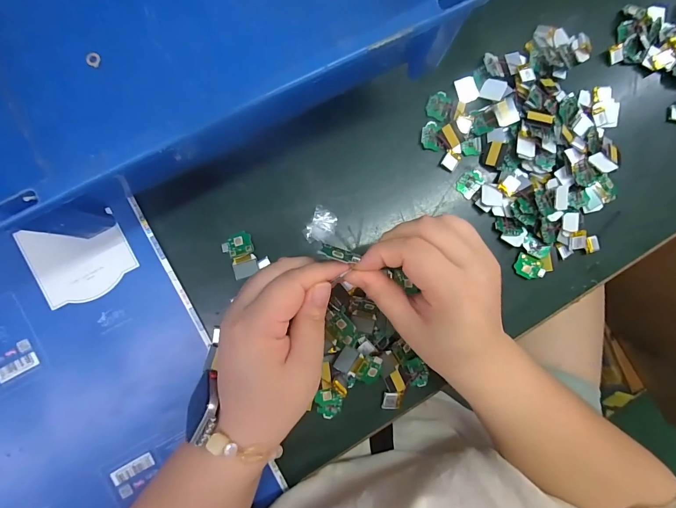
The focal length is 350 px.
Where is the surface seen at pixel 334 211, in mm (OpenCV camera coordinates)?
(-3, -38, 308)

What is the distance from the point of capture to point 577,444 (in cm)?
25.2

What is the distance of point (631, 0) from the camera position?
1.135ft

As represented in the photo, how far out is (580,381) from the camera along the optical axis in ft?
1.27

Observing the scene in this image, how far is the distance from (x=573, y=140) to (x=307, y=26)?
254mm

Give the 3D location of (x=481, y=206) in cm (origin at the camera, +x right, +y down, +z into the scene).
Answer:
(13.0, -4.3, 31.3)

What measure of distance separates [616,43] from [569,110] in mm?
98

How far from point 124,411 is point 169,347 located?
0.202 ft

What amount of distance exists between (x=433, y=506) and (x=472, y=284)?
13.7 centimetres

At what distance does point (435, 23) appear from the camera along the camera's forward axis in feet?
0.63

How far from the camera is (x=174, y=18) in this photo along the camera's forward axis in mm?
238

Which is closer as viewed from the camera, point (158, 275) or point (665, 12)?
point (158, 275)

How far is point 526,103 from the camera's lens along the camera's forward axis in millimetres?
313

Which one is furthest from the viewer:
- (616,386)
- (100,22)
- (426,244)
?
(616,386)

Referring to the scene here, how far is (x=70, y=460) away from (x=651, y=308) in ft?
2.30

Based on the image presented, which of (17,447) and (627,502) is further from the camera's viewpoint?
(17,447)

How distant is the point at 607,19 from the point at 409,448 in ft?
1.50

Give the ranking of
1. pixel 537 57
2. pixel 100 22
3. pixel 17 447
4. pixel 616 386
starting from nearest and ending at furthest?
pixel 100 22 → pixel 17 447 → pixel 537 57 → pixel 616 386

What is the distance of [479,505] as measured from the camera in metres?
0.21

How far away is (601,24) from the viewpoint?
34.0 centimetres

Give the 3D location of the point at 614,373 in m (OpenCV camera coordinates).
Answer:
(0.486, 0.210, 0.608)

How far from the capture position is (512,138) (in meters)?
0.31

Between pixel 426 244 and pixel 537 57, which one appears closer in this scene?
pixel 426 244
